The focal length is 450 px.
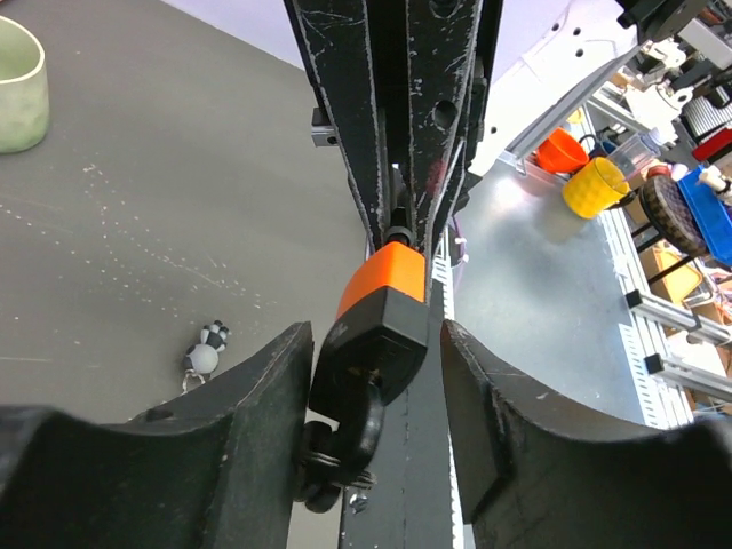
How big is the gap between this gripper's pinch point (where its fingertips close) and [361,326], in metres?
0.034

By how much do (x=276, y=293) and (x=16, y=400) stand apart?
0.233m

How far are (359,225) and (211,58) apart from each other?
314 millimetres

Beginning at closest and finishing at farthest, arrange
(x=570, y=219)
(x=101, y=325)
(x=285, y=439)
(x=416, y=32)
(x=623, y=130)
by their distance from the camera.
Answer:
1. (x=285, y=439)
2. (x=416, y=32)
3. (x=101, y=325)
4. (x=570, y=219)
5. (x=623, y=130)

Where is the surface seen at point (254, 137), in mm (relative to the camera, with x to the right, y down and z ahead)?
(-152, -178, 578)

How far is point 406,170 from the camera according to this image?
6.31 inches

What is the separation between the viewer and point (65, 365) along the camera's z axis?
35.6cm

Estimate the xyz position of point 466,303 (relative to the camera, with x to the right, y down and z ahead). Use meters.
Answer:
(0.127, 0.038, 0.601)

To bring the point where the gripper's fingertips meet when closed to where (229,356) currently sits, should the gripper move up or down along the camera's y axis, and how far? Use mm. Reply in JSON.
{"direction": "down", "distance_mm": 58}

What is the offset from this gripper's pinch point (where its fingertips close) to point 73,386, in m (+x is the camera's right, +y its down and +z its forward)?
(-0.238, 0.069, 0.203)

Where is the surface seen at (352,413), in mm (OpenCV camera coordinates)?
(-5, 35, 113)

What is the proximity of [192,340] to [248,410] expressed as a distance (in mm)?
368

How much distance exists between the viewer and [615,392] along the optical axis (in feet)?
2.144

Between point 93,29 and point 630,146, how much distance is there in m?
0.848

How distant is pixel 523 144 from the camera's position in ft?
2.771

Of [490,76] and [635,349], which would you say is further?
[635,349]

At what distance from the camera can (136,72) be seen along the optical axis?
53.9 cm

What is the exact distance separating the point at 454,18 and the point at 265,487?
0.130 metres

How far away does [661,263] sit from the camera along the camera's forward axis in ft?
6.917

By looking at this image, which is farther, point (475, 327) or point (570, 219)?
point (570, 219)

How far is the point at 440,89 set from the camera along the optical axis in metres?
0.141

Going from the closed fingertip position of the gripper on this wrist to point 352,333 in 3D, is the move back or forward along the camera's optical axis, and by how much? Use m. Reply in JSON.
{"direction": "back", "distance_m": 0.032}

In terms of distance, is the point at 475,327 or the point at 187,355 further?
the point at 475,327

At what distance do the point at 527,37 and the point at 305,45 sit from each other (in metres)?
0.676

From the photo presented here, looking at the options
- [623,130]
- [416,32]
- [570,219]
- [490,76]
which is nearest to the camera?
[416,32]

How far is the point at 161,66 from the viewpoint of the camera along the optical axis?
56.3cm

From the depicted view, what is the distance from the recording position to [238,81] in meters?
0.617
